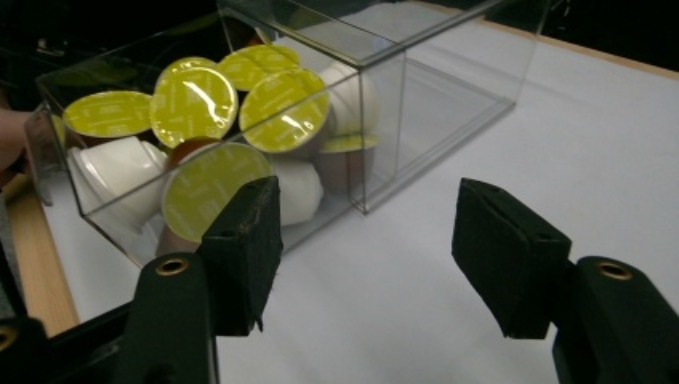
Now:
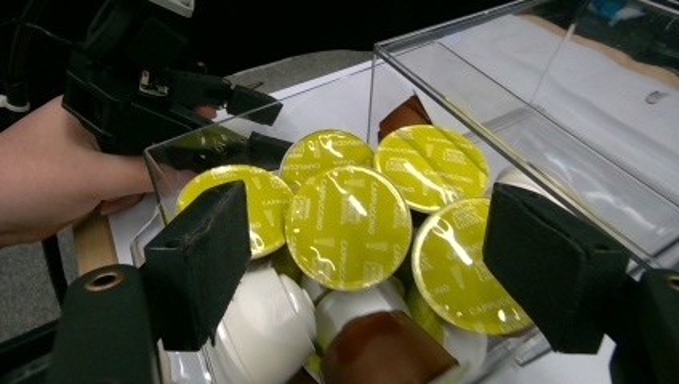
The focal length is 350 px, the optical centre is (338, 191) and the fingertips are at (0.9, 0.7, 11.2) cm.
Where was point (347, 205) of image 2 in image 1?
[190, 92]
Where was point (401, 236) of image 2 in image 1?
[229, 105]
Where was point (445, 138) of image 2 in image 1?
[272, 49]
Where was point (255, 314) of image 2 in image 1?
[116, 155]
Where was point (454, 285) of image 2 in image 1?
[265, 127]
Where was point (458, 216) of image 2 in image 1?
[267, 84]
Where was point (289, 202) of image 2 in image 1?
[151, 101]
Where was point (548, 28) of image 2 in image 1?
out of view
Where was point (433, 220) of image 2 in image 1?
[251, 92]
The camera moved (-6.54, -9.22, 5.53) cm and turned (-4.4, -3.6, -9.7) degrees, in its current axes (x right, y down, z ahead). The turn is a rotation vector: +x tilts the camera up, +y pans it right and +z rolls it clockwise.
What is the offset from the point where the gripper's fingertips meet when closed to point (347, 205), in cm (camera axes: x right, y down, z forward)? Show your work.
In image 1: (190, 92)
Lens distortion: small
With the camera's turn undone = (190, 92) rotated by (4.4, 3.6, 9.7) degrees = (232, 43)
Disparity in y = 43 - 205 = -162 px
Pixels from centre = 43 - 191 = -148 px
Depth = (focal length * move down - pixels from centre * move ahead) / disparity = (350 * (-9.22) - (-148) * 5.53) / (-162) = (-3227 - (-818.44)) / (-162) = -2408.56 / (-162) = 14.9 cm
Right of the camera = (x - centre x) * depth / focal length = (347 - 338) * 14.9 / 350 = 0.4 cm
Down from the camera = (y - centre y) * depth / focal length = (205 - 191) * 14.9 / 350 = 0.6 cm
From the fingertips = (right, down, depth) - fingertips = (0.4, 0.6, 14.9) - (0.9, 0.7, 11.2) = (-0.5, -0.1, 3.7) cm
Between the fingers? no
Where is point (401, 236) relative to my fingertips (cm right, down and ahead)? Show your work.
In image 1: (229, 105)
Lens distortion: small
With the camera's turn undone = (229, 105) rotated by (4.4, 3.6, 9.7) degrees = (269, 62)
Disparity in y = 62 - 236 = -174 px
Pixels from centre = 62 - 191 = -129 px
Depth = (focal length * move down - pixels from centre * move ahead) / disparity = (350 * (-9.22) - (-129) * 5.53) / (-174) = (-3227 - (-713.37)) / (-174) = -2513.63 / (-174) = 14.4 cm
Right of the camera = (x - centre x) * depth / focal length = (401 - 338) * 14.4 / 350 = 2.6 cm
Down from the camera = (y - centre y) * depth / focal length = (236 - 191) * 14.4 / 350 = 1.9 cm
From the fingertips = (right, down, depth) - fingertips = (2.6, 1.9, 14.4) - (0.9, 0.7, 11.2) = (1.7, 1.2, 3.2) cm
Between the fingers? no
